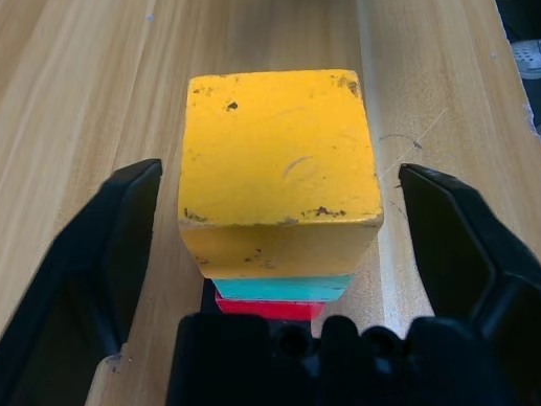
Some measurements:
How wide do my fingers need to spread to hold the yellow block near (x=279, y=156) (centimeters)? The span of the yellow block near (x=279, y=156) from edge to edge is 4.1 centimetres.
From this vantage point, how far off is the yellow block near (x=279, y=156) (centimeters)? The yellow block near (x=279, y=156) lies at roughly 8.7 centimetres from the camera.
